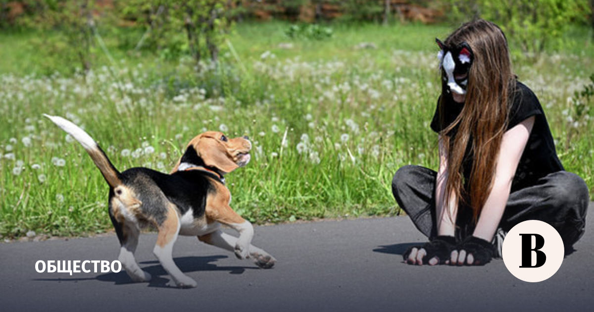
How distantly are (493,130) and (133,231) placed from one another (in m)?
2.02

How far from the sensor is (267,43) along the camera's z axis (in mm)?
37578

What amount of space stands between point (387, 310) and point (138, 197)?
3.83 ft

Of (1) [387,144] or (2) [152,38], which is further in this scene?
(2) [152,38]

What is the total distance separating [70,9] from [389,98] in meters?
9.40

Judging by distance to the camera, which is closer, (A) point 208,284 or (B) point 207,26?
(A) point 208,284

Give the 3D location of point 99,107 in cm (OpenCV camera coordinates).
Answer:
(-200, -49, 1757)

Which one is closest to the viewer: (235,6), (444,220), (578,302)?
(578,302)

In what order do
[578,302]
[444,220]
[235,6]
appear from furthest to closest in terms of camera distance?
1. [235,6]
2. [444,220]
3. [578,302]

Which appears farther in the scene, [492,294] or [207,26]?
[207,26]

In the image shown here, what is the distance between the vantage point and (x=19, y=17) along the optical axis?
4493 cm

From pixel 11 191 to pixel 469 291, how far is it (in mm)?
5030

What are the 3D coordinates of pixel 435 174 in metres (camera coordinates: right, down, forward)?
(0.76, 0.10, 9.49)

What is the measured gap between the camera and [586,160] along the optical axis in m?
13.4

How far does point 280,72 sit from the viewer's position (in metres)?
22.4

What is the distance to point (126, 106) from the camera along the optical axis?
16.6 m

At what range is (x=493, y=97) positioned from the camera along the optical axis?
8637mm

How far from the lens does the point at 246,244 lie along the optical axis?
8.01m

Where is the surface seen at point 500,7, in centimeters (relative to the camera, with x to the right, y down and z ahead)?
(308, -225, 2625)

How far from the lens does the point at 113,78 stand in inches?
822

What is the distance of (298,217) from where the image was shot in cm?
1188

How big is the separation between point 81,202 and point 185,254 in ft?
6.66

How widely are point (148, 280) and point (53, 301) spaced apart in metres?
0.58
